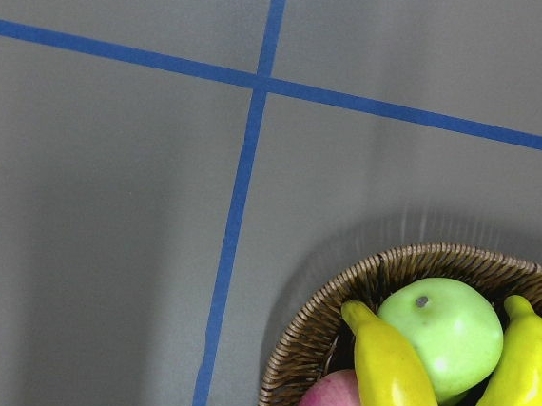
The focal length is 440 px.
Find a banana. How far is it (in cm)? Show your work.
Pixel: (395, 387)
Edges: (357, 378), (419, 361)
Size in the image = √((419 - 357)² + (378 - 361)²) = 64 px
Real size ≈ 3.4 cm
Depth = focal length · real size / size in the image = 440 · 3.4 / 64 = 23.4 cm
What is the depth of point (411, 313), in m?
0.265
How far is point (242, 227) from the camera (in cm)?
31.1
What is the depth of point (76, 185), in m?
0.299
